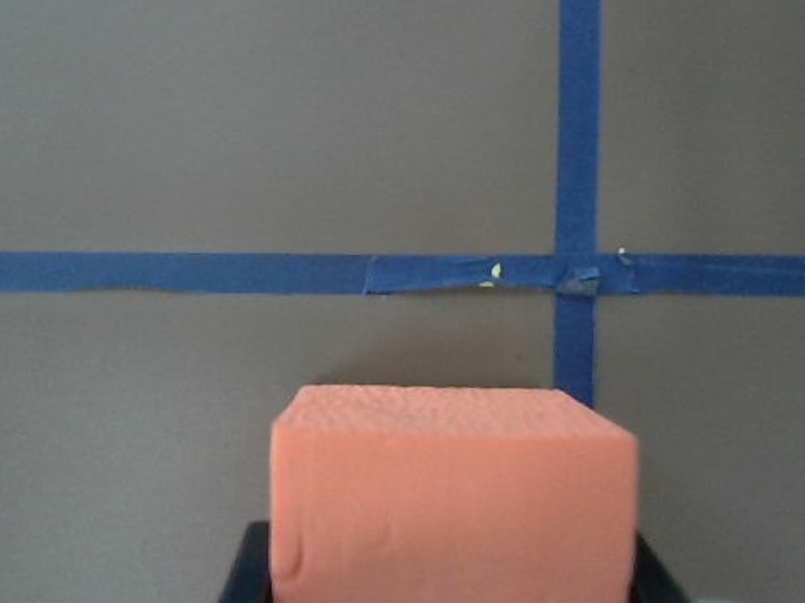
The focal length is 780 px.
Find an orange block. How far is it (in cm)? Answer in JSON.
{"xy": [454, 522], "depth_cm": 12.8}
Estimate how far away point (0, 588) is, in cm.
18.3
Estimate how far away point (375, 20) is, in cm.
19.2
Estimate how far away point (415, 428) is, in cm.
13.2
